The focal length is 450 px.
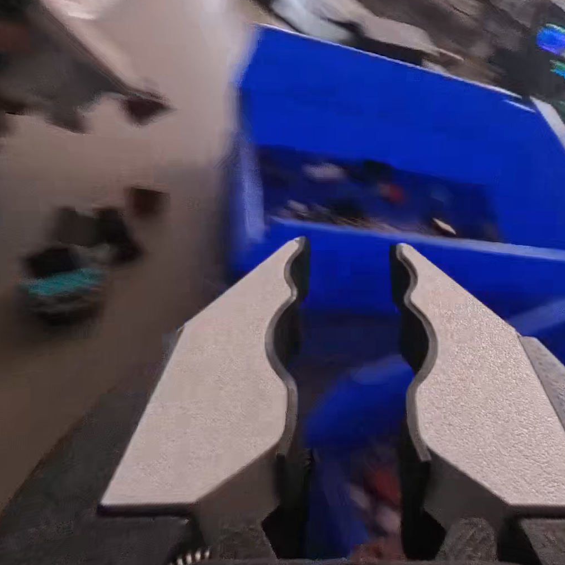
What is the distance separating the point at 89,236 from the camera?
34.1cm

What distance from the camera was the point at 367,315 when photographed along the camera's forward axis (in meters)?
0.34

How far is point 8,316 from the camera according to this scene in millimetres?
297

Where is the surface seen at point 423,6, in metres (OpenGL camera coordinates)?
(1.005, 1.900, -3.001)

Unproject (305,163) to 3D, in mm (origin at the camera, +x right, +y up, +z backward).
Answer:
(28, 115, -436)

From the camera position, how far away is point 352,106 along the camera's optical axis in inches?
16.32

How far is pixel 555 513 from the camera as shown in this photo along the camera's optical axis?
5.7 centimetres

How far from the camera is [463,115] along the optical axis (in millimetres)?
421

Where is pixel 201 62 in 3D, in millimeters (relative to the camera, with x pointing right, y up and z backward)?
(-77, 231, -498)

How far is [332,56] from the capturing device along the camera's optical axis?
0.38m

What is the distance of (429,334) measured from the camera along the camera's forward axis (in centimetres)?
9.2

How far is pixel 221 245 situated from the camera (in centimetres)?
36.0
